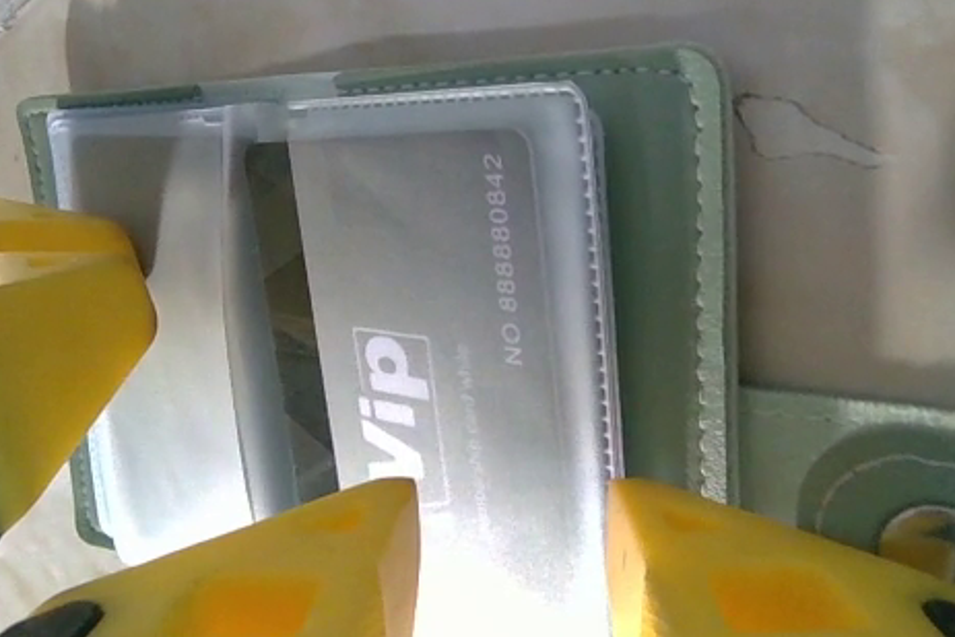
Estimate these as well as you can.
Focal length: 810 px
Prompt: Tell me if the fingertips are on the left or right side of the soft pale-green card holder at (x=665, y=225) as seen in the image.
Response: left

Prompt: Is the soft pale-green card holder at (x=665, y=225) positioned on the right or on the left of the dark grey plastic credit card at (x=469, y=308), as seen in the image?
Response: right

